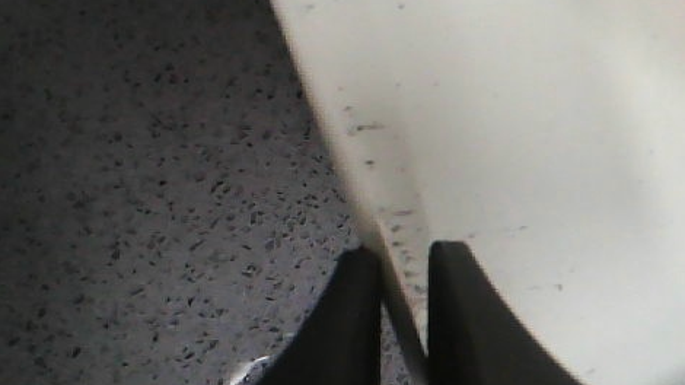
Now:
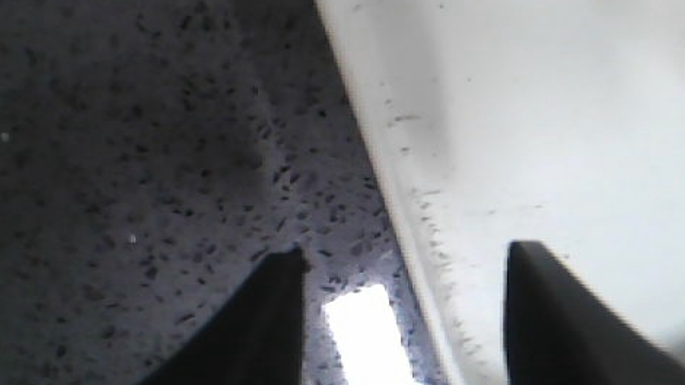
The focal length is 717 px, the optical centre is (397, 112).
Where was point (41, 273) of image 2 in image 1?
[36, 249]
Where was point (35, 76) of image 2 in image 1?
[49, 107]
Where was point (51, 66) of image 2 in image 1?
[61, 101]
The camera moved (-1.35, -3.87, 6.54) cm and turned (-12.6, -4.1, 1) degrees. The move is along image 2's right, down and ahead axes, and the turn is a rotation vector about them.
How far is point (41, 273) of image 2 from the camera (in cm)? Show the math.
Match in image 1: (36, 249)
Lens distortion: small
Without the rotation = (36, 249) rotated by (12.6, 4.1, -1) degrees = (105, 93)
Disparity in y = 93 - 273 = -180 px
Pixels from centre = 93 - 112 = -19 px
Depth = (focal length * move down - pixels from centre * move ahead) / disparity = (717 * (-3.87) - (-19) * 6.54) / (-180) = (-2774.79 - (-124.26)) / (-180) = -2650.53 / (-180) = 14.7 cm
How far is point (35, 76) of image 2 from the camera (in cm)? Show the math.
Match in image 1: (49, 107)
Lens distortion: small
Without the rotation = (49, 107) rotated by (12.6, 4.1, -1) degrees = (101, -45)
Disparity in y = -45 - 76 = -121 px
Pixels from centre = -45 - 112 = -157 px
Depth = (focal length * move down - pixels from centre * move ahead) / disparity = (717 * (-3.87) - (-157) * 6.54) / (-121) = (-2774.79 - (-1026.78)) / (-121) = -1748.01 / (-121) = 14.4 cm
